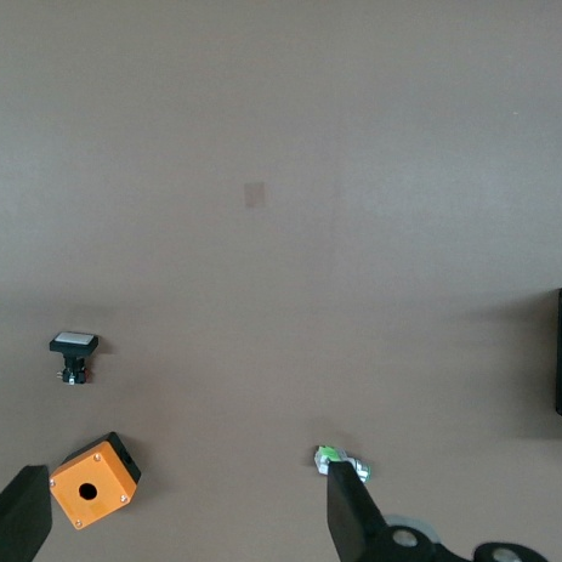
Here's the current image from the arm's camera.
How big is the gap between the gripper tips and the orange box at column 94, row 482, in cm? Answer in a sentence.
=> I estimate 43.1 centimeters.
